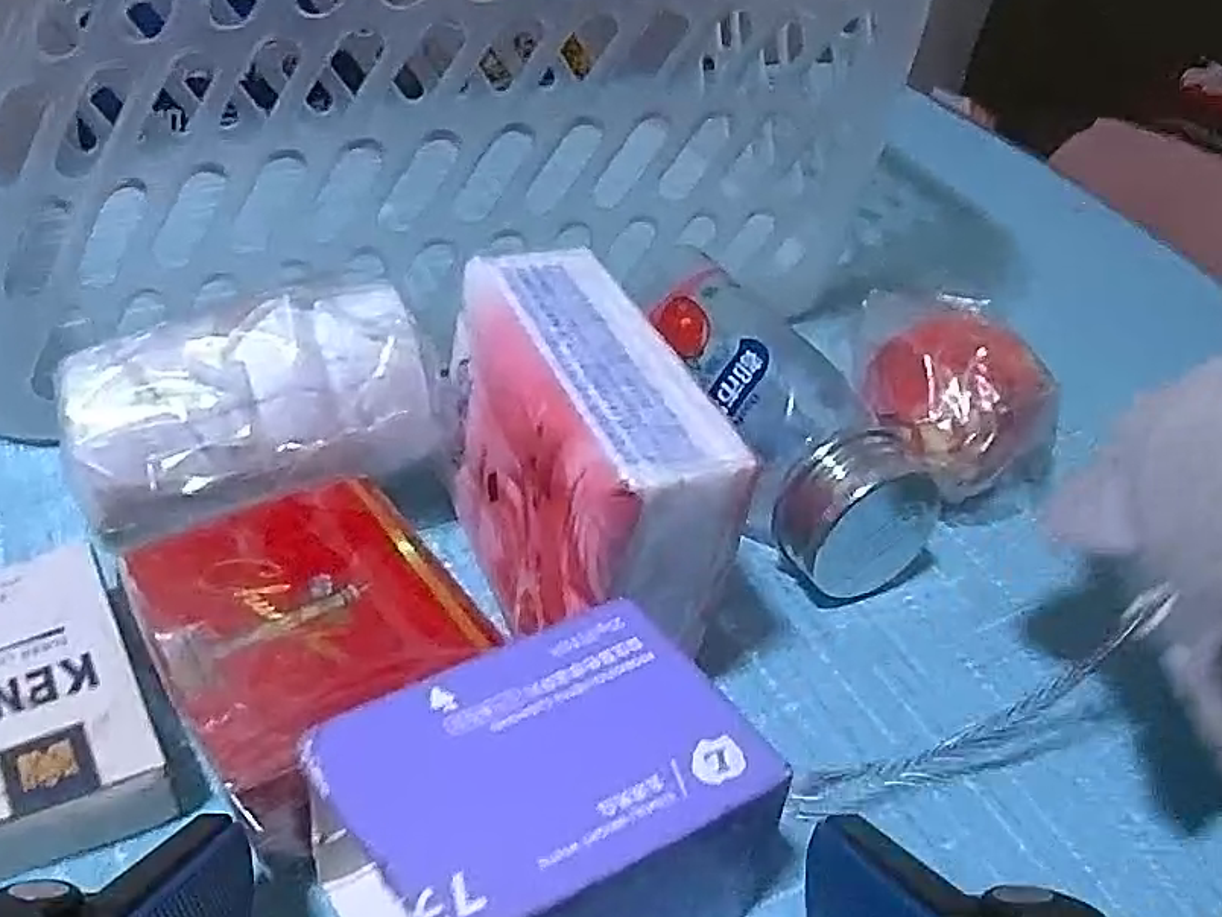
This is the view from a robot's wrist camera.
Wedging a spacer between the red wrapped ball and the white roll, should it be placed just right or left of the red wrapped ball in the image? left
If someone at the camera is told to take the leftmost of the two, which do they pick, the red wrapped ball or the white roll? the white roll
